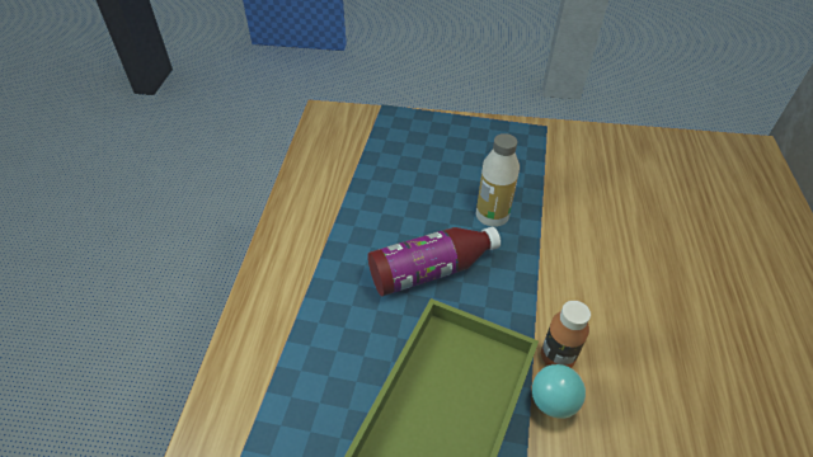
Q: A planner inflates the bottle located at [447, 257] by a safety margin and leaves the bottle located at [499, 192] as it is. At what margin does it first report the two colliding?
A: Roughly 3 centimetres
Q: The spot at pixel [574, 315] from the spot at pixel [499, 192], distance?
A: Roughly 22 centimetres
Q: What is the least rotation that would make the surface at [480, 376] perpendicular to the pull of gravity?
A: Roughly 0°
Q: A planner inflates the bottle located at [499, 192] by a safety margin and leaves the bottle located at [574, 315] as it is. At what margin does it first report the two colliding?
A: Roughly 19 centimetres
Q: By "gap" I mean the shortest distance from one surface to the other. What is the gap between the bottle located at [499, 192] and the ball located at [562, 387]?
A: Roughly 24 centimetres
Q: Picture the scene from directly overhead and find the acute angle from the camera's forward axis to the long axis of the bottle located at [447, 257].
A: Roughly 67°
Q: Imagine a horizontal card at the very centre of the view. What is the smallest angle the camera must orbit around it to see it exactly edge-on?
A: Roughly 48°
